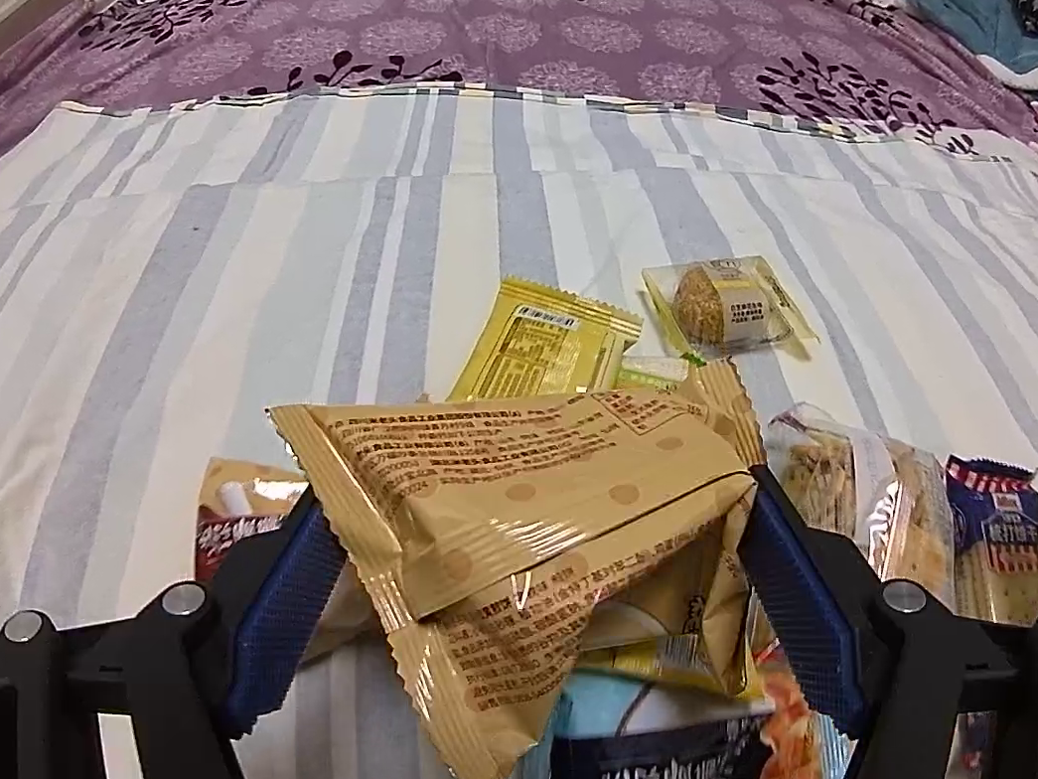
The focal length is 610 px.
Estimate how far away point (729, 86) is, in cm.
59.2
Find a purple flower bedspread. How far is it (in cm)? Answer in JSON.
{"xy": [608, 4], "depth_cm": 71.5}
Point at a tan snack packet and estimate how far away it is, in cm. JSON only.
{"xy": [487, 525], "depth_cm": 9.4}
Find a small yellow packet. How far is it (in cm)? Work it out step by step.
Position in the image: (547, 341)
Edges: (479, 337), (615, 379)
Span in pixels = sqrt((615 - 479)^2 + (379 - 337)^2) = 142 px
True span ≈ 4.7 cm
Depth = focal length * true span / span in pixels = 610 * 4.7 / 142 = 20.2 cm
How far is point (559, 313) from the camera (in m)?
0.214
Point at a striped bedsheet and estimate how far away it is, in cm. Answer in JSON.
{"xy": [18, 408], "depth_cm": 20.4}
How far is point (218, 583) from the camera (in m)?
0.073
